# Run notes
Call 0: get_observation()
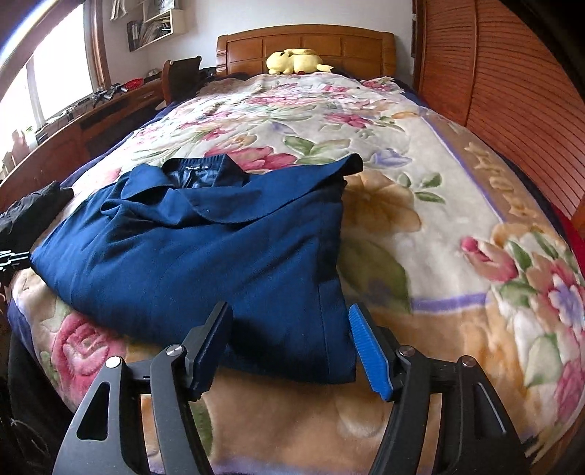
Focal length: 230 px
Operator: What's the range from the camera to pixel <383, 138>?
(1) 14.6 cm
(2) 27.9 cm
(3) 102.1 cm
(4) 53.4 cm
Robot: 4
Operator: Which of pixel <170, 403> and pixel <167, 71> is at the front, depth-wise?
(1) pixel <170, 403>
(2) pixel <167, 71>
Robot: 1
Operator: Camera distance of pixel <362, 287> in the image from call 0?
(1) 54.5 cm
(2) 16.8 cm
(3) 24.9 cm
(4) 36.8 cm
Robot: 3
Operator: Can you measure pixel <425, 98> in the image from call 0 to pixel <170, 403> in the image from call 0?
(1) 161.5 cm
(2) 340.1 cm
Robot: 1
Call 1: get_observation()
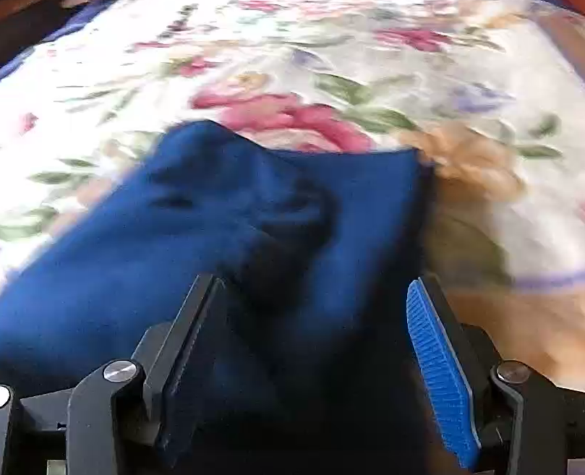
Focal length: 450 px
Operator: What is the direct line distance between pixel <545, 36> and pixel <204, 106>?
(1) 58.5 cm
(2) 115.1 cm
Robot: 1
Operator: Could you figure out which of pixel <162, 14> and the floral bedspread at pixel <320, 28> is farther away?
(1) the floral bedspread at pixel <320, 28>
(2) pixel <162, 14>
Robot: 2
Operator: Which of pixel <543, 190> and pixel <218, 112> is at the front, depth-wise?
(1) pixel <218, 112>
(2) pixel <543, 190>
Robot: 2
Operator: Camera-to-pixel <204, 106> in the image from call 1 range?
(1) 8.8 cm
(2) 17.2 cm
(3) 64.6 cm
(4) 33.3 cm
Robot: 3
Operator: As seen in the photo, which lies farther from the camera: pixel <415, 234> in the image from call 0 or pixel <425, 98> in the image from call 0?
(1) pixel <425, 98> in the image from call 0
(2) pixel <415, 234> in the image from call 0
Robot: 1
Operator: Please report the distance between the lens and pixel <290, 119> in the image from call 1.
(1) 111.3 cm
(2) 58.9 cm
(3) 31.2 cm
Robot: 2
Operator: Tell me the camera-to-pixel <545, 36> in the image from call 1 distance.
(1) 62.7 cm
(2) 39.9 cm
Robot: 1
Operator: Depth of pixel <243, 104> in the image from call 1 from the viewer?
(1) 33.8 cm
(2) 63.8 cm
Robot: 2
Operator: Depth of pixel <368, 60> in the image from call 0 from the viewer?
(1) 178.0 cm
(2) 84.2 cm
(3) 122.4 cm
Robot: 3
